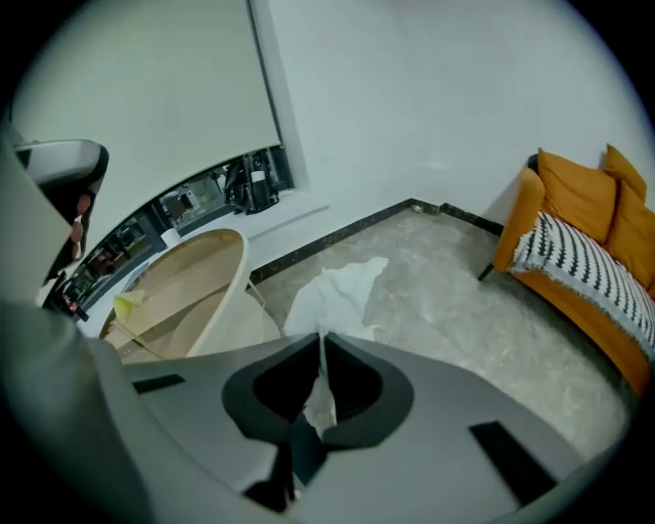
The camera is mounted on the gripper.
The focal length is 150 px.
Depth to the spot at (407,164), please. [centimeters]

Looks like 102.6 cm.

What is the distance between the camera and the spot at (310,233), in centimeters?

Its depth is about 92.0 cm.

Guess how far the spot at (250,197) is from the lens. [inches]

Looks like 25.9 in.

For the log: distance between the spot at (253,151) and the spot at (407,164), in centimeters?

Somewhere around 110.4 cm.

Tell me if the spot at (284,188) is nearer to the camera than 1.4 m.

yes

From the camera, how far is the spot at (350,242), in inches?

Close to 41.5 in.

